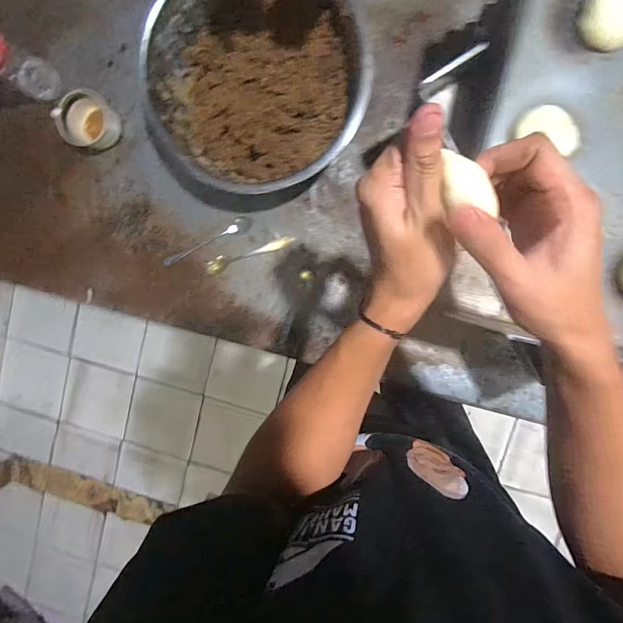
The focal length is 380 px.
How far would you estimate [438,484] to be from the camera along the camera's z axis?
34.8cm

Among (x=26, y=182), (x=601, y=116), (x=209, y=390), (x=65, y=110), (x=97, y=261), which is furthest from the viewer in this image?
(x=209, y=390)

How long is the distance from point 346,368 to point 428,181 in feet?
0.502

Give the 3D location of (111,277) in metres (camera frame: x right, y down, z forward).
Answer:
(-0.405, -0.070, 0.765)

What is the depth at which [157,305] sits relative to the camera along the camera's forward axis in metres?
0.743

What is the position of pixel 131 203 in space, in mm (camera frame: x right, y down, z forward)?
(-352, -211, 732)

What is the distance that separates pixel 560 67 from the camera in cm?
41.3

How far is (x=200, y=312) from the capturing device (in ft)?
2.439

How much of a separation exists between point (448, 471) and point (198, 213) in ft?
1.983

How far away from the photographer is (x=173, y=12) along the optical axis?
0.582 meters

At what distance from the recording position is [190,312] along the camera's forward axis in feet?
2.448

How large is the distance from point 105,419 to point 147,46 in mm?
1528

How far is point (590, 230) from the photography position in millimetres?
226

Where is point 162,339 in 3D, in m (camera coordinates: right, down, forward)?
(-0.612, 0.112, 1.561)

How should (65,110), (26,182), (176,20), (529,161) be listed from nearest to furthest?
(529,161) → (176,20) → (65,110) → (26,182)

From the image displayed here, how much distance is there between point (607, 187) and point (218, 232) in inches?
23.63

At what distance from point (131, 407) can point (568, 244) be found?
173.6 centimetres

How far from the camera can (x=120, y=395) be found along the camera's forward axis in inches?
64.34

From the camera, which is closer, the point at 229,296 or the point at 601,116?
the point at 601,116

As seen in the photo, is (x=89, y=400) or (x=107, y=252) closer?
(x=107, y=252)

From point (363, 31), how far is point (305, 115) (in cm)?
14.8

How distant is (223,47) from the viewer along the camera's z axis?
2.086 feet
